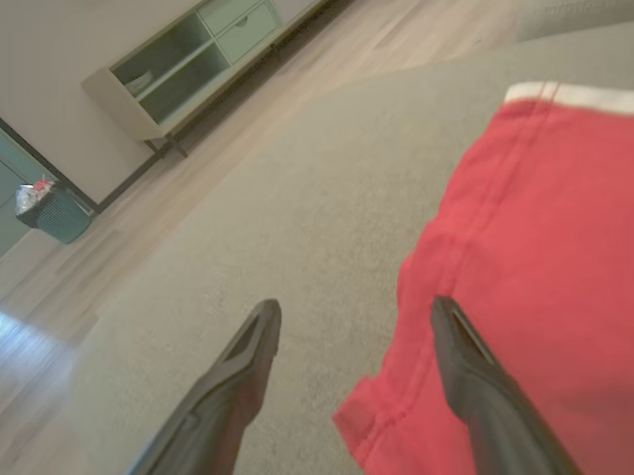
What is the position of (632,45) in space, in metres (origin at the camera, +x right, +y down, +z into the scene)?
(0.200, -0.123, 0.227)

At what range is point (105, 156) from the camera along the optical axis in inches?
82.03

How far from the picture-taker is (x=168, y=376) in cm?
25.0

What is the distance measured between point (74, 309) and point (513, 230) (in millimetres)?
1657

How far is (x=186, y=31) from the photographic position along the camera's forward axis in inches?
79.76

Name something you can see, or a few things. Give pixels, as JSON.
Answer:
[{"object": "red garment", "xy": [624, 243]}]

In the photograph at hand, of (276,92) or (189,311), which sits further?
(276,92)

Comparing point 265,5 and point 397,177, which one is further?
point 265,5

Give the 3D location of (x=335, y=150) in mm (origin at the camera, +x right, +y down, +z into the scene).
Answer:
(17, -75, 335)

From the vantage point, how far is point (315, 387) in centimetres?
17.4

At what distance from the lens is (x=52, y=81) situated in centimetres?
190.2

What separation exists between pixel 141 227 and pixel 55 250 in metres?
0.814

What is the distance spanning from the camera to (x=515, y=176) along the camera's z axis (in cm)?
19.4

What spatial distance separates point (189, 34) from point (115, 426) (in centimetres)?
217.5

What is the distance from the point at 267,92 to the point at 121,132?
79.8 cm

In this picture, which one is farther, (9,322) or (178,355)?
(9,322)

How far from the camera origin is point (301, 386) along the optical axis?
7.02 inches

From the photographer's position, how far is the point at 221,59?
2143 mm
